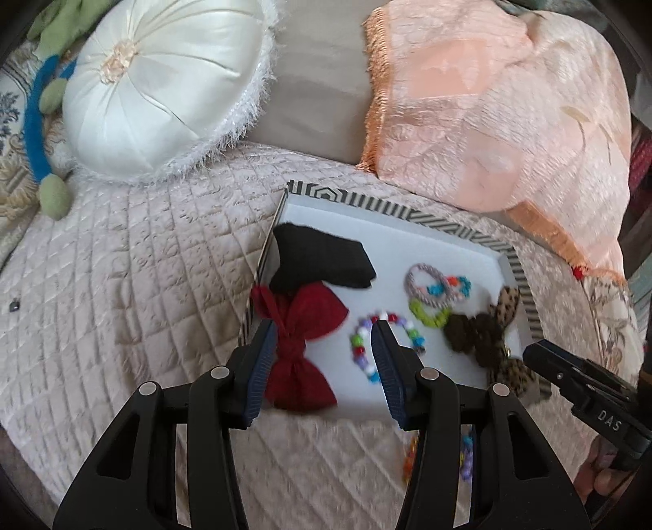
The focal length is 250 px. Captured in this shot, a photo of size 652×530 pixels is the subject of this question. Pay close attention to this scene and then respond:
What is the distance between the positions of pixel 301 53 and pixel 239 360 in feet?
1.346

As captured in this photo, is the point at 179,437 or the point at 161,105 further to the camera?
the point at 161,105

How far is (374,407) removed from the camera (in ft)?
0.584

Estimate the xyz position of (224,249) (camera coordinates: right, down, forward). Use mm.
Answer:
(-100, -18, 243)

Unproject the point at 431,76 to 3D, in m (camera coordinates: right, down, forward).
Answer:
(0.148, -0.260, 0.245)

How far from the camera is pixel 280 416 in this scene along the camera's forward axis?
0.538ft

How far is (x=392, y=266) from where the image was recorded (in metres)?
0.266

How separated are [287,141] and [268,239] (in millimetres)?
275

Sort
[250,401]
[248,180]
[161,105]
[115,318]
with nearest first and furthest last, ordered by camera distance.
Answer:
[250,401]
[115,318]
[161,105]
[248,180]

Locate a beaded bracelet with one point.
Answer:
(359,340)

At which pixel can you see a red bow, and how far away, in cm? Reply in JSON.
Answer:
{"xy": [301, 374], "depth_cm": 16.9}

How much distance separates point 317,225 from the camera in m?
0.278

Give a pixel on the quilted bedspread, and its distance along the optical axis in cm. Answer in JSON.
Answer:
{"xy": [122, 285], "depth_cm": 19.0}

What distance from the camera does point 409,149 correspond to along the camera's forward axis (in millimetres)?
334

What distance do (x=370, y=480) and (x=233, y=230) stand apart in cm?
27.3

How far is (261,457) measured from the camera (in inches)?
5.57

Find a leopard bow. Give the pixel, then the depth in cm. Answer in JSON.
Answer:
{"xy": [507, 301], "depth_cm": 23.2}

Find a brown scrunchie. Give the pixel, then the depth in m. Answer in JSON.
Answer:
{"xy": [468, 330], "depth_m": 0.215}

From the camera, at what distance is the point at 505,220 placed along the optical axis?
0.381 meters

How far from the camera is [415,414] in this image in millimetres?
64

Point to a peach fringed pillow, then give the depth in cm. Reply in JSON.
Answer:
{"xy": [509, 102], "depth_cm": 25.0}

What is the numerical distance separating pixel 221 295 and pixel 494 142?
1.419 ft
